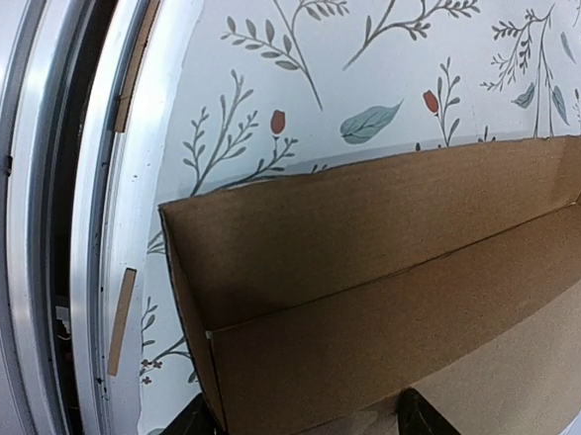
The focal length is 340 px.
If the box at [449, 274] were shoved to the left across the picture, would it head toward the middle or the edge?

the middle

To move the box at [449, 274] toward the frame edge it is already nearest, should the wrist yaw right or left?

left

